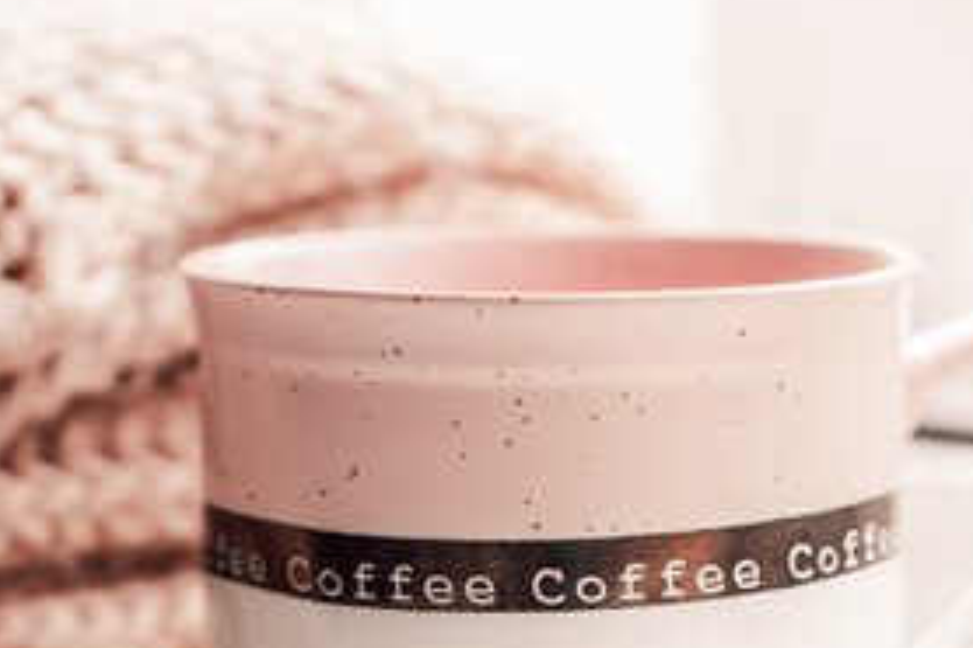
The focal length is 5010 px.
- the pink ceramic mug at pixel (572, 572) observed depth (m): 0.608
